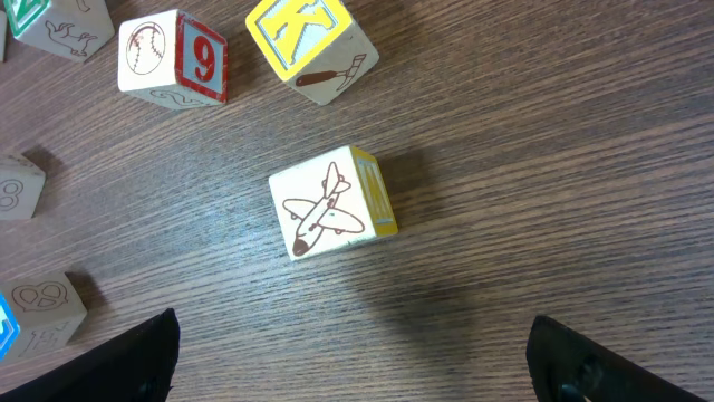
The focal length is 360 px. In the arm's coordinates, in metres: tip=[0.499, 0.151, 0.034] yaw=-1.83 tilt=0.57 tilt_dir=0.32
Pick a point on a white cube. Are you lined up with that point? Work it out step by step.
White cube: pixel (20, 174)
Going straight down, the gripper lands at: (391, 297)
Error right in the image ≈ -0.206 m
Error up in the image ≈ 0.052 m
Image right, in the arm's axes = (cos(yaw), sin(yaw)) = (cos(-1.83), sin(-1.83)) = (-0.256, -0.967)
Image up, in the arm's axes = (-sin(yaw), cos(yaw)) = (0.967, -0.256)
Move = error right × image right + error up × image up = -0.206 × (-0.256, -0.967) + 0.052 × (0.967, -0.256) = (0.103, 0.186) m
New position = tip + move = (0.499, 0.151) + (0.103, 0.186) = (0.602, 0.337) m
Distance to move = √(0.103² + 0.186²) = 0.213 m
Lined up (within 0.02 m)? 0.213 ≥ 0.02, so no
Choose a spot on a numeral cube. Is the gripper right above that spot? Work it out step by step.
Numeral cube: pixel (172, 49)
Going straight down, the gripper lands at: (391, 297)
Error right in the image ≈ -0.080 m
Error up in the image ≈ 0.094 m
Image right, in the arm's axes = (cos(yaw), sin(yaw)) = (cos(-1.83), sin(-1.83)) = (-0.256, -0.967)
Image up, in the arm's axes = (-sin(yaw), cos(yaw)) = (0.967, -0.256)
Move = error right × image right + error up × image up = -0.080 × (-0.256, -0.967) + 0.094 × (0.967, -0.256) = (0.111, 0.053) m
New position = tip + move = (0.499, 0.151) + (0.111, 0.053) = (0.610, 0.204) m
Distance to move = √(0.111² + 0.053²) = 0.123 m
Lined up (within 0.02 m)? 0.123 ≥ 0.02, so no
